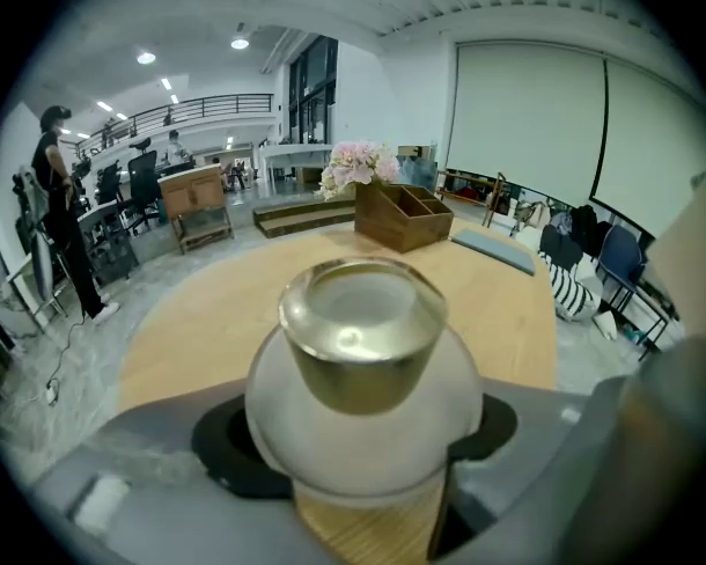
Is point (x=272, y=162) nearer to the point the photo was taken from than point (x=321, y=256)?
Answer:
no
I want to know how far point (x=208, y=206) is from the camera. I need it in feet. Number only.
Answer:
4.2
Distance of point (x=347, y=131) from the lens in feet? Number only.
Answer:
7.9
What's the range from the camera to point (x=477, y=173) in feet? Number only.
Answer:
4.9
